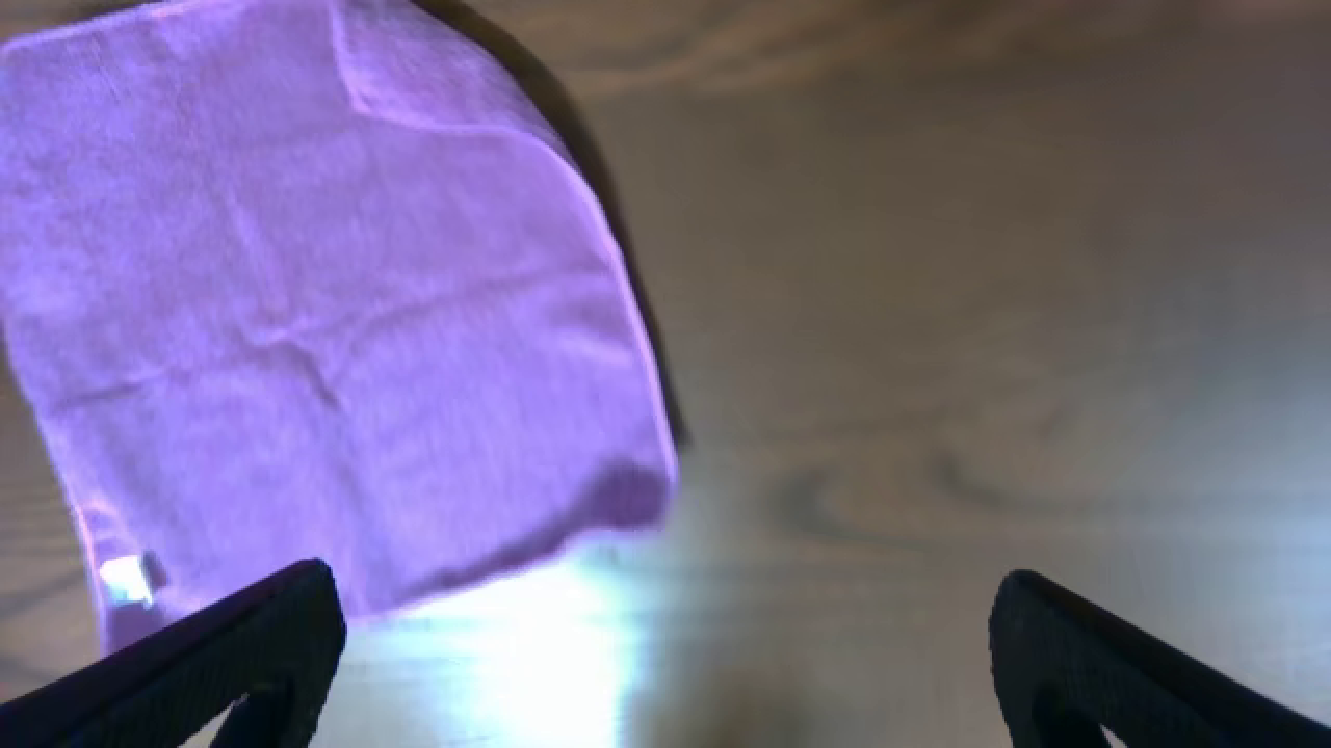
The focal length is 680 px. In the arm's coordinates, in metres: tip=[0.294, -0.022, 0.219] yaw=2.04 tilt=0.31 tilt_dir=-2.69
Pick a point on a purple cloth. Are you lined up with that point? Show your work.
Purple cloth: pixel (329, 354)
Spot straight below the gripper: (658, 389)
Error right in the image: about -0.158 m
Error up in the image: about 0.014 m
Image right, in the arm's axes = (cos(yaw), sin(yaw)) = (cos(2.04), sin(2.04)) = (-0.452, 0.892)
Image up, in the arm's axes = (-sin(yaw), cos(yaw)) = (-0.892, -0.452)
Move = error right * image right + error up * image up = -0.158 * (-0.452, 0.892) + 0.014 * (-0.892, -0.452) = (0.059, -0.147) m
Goal = tip + move = (0.294, -0.022) + (0.059, -0.147) = (0.353, -0.169) m
Length of the move = sqrt(0.059^2 + (-0.147)^2) = 0.158 m
Lined up (within 0.02 m)? 0.158 >= 0.02, so no
